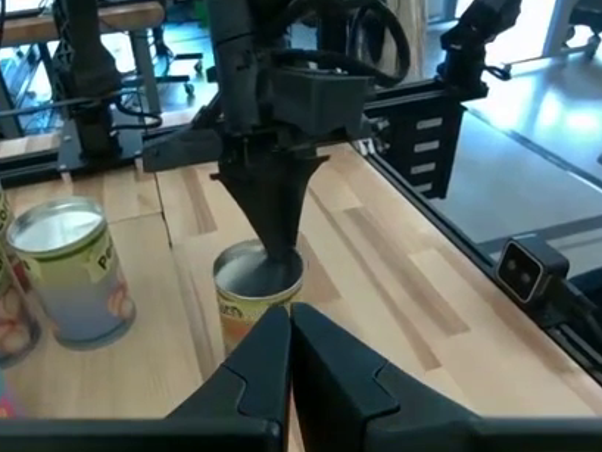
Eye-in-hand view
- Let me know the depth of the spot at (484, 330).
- 430 millimeters.
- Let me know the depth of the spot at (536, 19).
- 3568 millimeters.
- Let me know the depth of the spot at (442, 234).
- 544 millimeters.
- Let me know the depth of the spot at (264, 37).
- 315 millimeters.
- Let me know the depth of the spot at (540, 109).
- 3026 millimeters.
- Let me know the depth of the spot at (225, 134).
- 312 millimeters.
